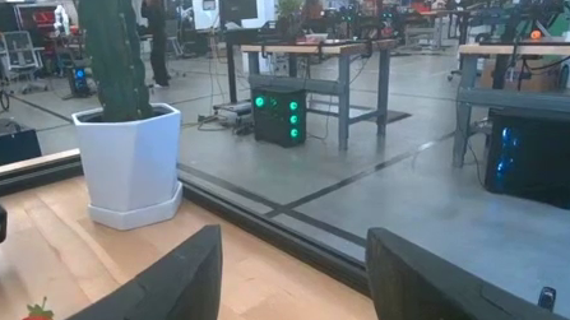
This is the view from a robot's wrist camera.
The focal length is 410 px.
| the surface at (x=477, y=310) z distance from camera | 7 cm |
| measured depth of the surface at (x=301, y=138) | 325 cm |
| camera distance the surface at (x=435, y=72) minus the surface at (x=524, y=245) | 289 cm |
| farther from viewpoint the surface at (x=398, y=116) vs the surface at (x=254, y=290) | the surface at (x=398, y=116) |
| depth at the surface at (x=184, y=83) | 421 cm |
